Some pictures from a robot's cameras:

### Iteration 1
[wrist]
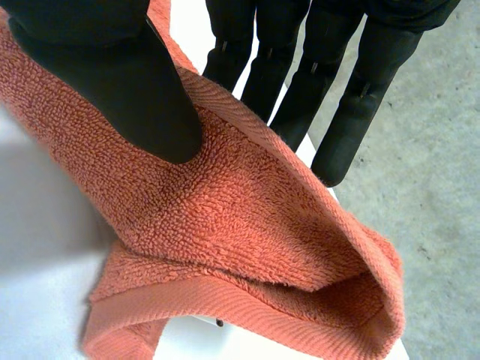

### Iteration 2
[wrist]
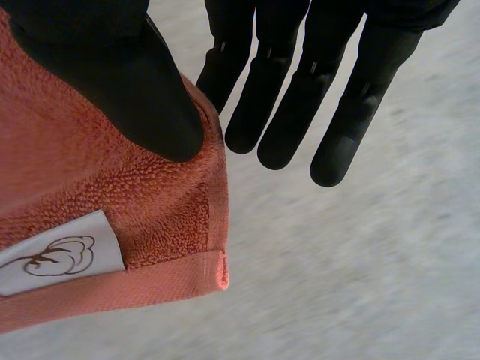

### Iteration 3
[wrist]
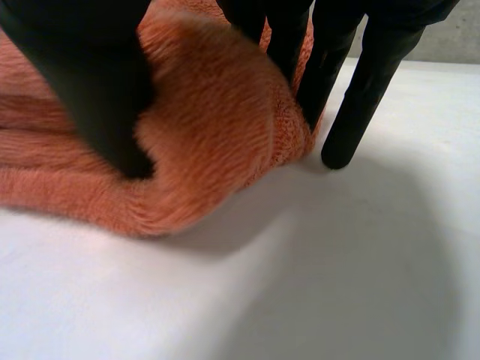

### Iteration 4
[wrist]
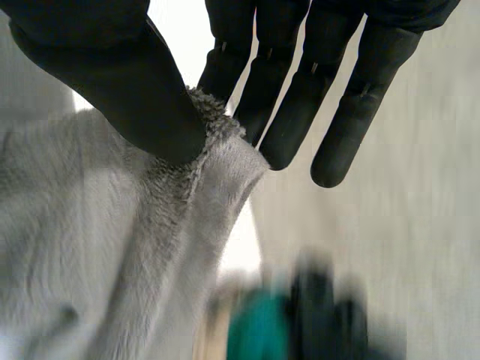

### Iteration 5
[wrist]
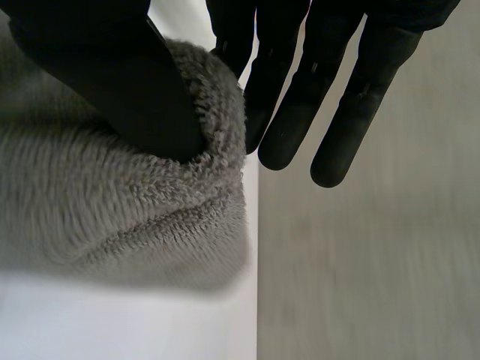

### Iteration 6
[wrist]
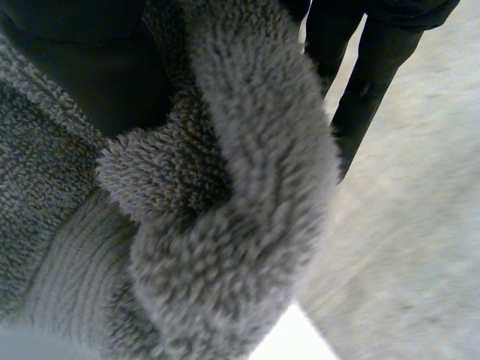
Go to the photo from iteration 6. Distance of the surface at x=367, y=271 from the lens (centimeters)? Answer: 55 cm
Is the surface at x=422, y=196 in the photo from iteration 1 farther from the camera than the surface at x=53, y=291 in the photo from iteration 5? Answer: yes
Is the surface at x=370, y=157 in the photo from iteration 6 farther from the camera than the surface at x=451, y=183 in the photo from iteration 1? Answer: yes
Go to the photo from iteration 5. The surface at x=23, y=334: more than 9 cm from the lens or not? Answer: yes
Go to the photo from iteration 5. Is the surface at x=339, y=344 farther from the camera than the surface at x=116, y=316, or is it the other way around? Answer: the surface at x=339, y=344
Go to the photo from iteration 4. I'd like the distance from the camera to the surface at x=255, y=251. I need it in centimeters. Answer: 64 cm
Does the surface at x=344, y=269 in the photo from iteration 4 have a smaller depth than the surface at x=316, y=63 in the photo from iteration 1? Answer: no
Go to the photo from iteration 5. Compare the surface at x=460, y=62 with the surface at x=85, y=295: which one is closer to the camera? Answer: the surface at x=85, y=295
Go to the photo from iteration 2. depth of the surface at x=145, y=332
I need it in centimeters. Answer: 49 cm
